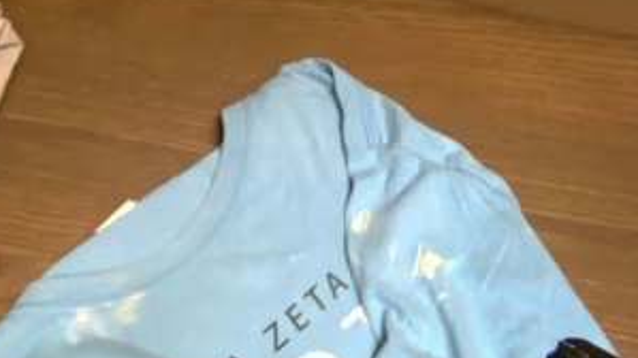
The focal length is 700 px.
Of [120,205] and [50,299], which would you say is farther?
[120,205]

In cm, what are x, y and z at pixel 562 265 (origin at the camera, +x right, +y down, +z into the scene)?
(15.2, 5.4, 47.5)

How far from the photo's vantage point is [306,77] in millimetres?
478

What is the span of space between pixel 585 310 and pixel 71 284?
31.4 cm

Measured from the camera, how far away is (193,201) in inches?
16.79

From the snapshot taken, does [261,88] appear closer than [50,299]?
No

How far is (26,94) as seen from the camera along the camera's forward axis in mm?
427

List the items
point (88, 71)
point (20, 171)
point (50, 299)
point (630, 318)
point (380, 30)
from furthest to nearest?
point (380, 30) → point (630, 318) → point (88, 71) → point (20, 171) → point (50, 299)

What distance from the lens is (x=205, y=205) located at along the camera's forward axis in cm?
42.7

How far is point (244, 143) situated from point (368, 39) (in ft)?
0.425

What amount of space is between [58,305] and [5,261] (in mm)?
42

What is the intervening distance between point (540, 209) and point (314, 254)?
6.28 inches

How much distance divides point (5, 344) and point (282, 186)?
188 mm

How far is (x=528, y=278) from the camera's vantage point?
0.462 metres

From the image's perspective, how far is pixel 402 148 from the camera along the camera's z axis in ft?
1.558

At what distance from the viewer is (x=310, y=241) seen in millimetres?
438

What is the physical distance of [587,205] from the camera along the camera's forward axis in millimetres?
498

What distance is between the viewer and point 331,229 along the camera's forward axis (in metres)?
0.445

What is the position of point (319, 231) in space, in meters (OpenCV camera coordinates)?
(-0.002, 0.032, 0.442)

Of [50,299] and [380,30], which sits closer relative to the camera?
[50,299]

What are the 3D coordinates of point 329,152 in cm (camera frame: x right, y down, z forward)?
(0.5, -1.8, 46.2)

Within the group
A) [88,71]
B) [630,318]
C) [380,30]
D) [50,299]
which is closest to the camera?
[50,299]

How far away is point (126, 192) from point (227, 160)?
67 mm
